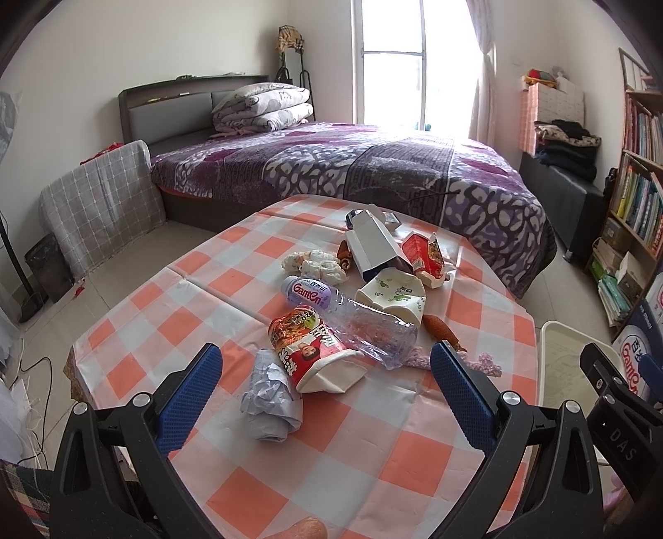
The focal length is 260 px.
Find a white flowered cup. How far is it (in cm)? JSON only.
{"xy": [394, 292], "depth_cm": 32.5}
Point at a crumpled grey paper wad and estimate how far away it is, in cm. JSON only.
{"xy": [272, 400], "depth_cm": 19.0}
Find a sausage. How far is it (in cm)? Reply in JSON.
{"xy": [443, 327], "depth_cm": 27.9}
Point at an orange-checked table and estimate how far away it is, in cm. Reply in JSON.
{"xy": [373, 447], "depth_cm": 19.0}
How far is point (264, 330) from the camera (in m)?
0.307
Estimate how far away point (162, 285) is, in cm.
37.7
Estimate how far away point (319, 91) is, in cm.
230.0
